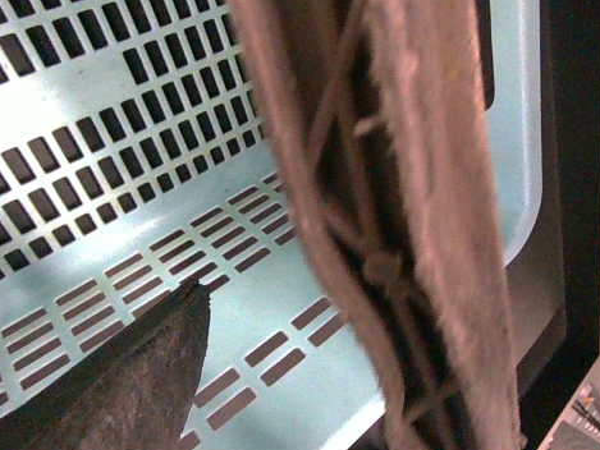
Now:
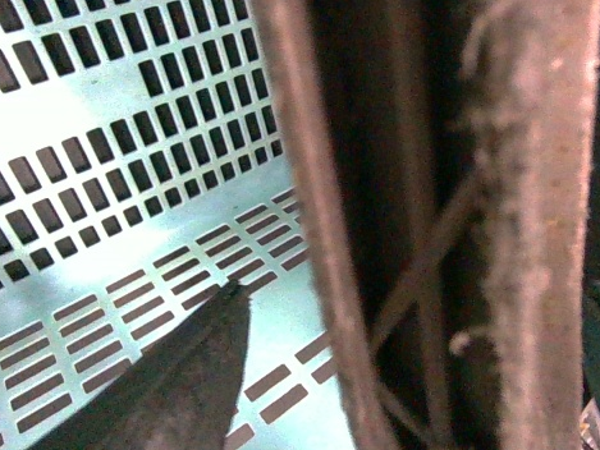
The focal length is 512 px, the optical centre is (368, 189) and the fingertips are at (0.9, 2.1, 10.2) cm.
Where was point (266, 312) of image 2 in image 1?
[262, 285]
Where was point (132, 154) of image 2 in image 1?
[122, 141]
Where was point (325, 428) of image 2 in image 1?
[322, 386]
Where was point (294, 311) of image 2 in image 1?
[288, 282]
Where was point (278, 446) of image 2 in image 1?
[278, 405]
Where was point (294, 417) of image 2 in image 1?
[293, 378]
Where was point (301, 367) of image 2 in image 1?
[297, 333]
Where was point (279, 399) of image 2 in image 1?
[278, 363]
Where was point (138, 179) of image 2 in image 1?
[130, 166]
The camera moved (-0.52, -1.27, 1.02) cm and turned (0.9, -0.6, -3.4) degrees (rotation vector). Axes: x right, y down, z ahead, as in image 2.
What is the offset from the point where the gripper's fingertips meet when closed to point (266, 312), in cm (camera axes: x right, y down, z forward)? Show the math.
Match in image 1: (262, 285)
Lens distortion: small
Without the rotation = (262, 285) rotated by (-0.9, 0.6, 3.4) degrees = (262, 287)
Disparity in y = 287 − 312 = -25 px
Pixels from centre = 287 − 189 = 98 px
Depth = (focal length × move down − pixels from centre × move ahead) / disparity = (512 × (-1.27) − 98 × 1.02) / (-25) = (-650.24 − 99.96) / (-25) = -750.2 / (-25) = 30.0 cm
Right of the camera = (x − centre x) × depth / focal length = (266 − 368) × 30.0 / 512 = -6.0 cm
Down from the camera = (y − centre y) × depth / focal length = (312 − 189) × 30.0 / 512 = 7.2 cm
From the fingertips = (right, down, depth) − fingertips = (-6.0, 7.2, 30.0) − (0.9, 2.1, 10.2) = (-6.9, 5.1, 19.8) cm
Between the fingers? no
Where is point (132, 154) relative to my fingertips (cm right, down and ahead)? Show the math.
Match in image 1: (122, 141)
Lens distortion: small
Without the rotation = (122, 141) rotated by (-0.9, 0.6, 3.4) degrees = (132, 135)
Disparity in y = 135 − 154 = -19 px
Pixels from centre = 135 − 189 = -54 px
Depth = (focal length × move down − pixels from centre × move ahead) / disparity = (512 × (-1.27) − (-54) × 1.02) / (-19) = (-650.24 − (-55.08)) / (-19) = -595.16 / (-19) = 31.3 cm
Right of the camera = (x − centre x) × depth / focal length = (132 − 368) × 31.3 / 512 = -14.4 cm
Down from the camera = (y − centre y) × depth / focal length = (154 − 189) × 31.3 / 512 = -2.1 cm
From the fingertips = (right, down, depth) − fingertips = (-14.4, -2.1, 31.3) − (0.9, 2.1, 10.2) = (-15.3, -4.2, 21.1) cm
Between the fingers? no
